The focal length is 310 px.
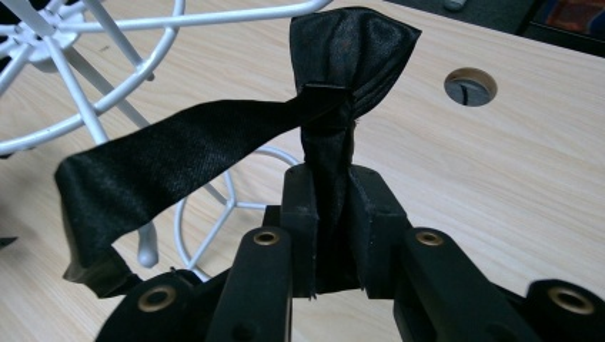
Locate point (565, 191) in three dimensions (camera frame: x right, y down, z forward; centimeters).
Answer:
(21.8, 1.7, 25.4)

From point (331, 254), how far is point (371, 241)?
0.068 ft

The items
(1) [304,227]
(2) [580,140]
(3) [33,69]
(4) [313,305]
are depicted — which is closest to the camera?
(1) [304,227]

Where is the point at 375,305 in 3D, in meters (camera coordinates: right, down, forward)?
(0.057, 0.105, 0.239)

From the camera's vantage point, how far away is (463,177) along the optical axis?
0.27m

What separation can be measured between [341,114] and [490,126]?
0.26m

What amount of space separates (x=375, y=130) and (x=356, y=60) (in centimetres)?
22.2

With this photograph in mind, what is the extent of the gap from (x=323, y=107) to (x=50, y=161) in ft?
1.30

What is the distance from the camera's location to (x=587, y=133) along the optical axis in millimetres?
271

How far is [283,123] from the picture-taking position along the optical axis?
82mm

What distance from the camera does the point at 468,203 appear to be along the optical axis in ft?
0.86

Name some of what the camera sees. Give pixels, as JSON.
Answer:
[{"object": "rack", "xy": [107, 43]}, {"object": "black satin bow tie", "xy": [350, 59]}]

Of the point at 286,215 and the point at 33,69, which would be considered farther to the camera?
the point at 33,69

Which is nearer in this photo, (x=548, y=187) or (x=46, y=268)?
(x=548, y=187)

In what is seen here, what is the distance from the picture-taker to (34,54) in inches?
4.16

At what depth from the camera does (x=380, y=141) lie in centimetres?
29.7

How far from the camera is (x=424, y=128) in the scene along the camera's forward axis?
29.6 centimetres

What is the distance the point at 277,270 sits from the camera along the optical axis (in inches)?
2.40
